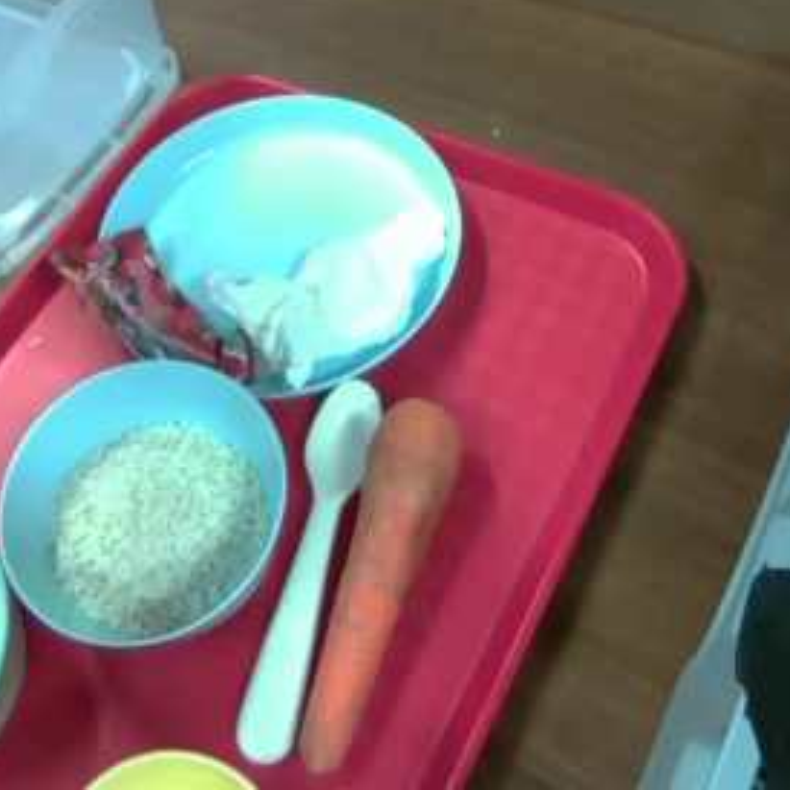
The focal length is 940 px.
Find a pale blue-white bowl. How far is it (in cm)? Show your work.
Location: (148, 390)
Endpoints: (1, 504), (283, 504)
Apparent size = 283 - 1 = 282 px
True size: about 11.7 cm
Depth = focal length * true size / apparent size = 940 * 11.7 / 282 = 39.0 cm
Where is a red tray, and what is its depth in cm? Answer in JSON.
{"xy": [531, 353], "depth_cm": 43.1}
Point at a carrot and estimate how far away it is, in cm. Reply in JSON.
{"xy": [410, 474], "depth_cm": 37.0}
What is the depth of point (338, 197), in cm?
49.6
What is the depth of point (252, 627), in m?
0.38
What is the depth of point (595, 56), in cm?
53.2
